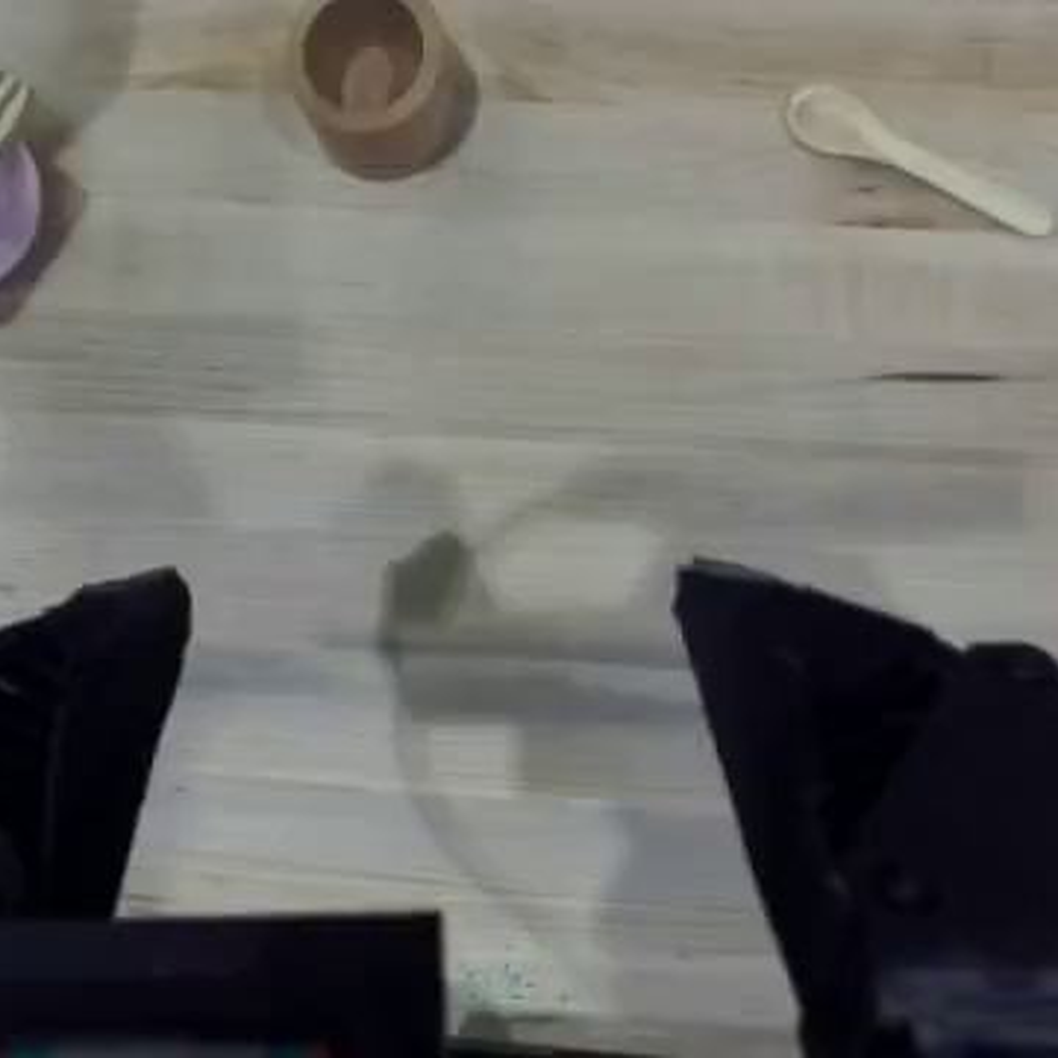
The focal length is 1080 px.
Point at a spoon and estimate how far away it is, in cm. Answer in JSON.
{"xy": [918, 160], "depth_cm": 41.9}
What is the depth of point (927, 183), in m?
0.422
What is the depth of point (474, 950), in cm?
43.4
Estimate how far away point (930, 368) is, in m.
0.423
